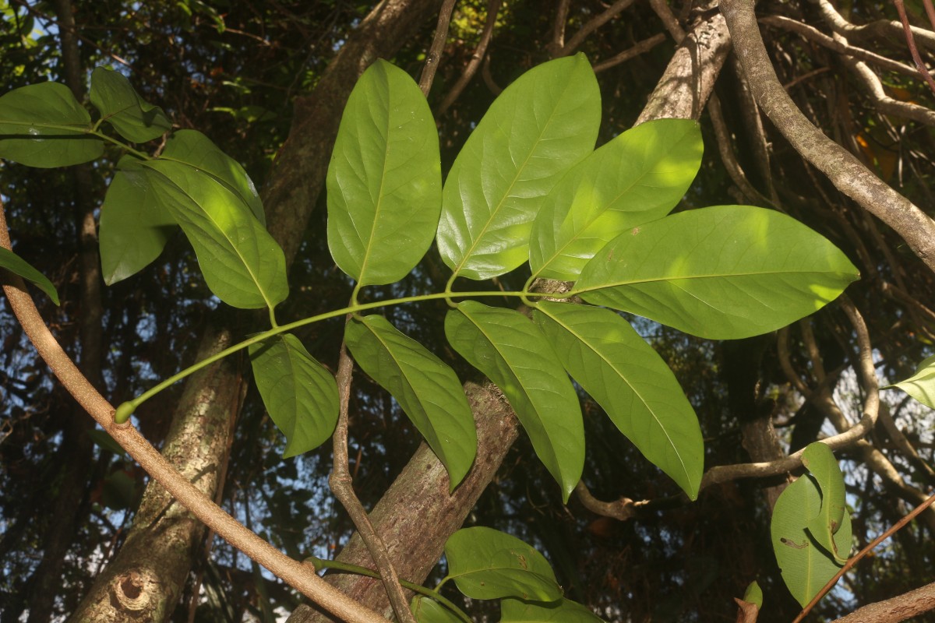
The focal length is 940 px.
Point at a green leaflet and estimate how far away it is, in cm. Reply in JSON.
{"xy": [718, 272], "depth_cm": 31.8}
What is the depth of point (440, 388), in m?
0.36
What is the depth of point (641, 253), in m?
0.33
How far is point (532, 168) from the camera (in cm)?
34.8
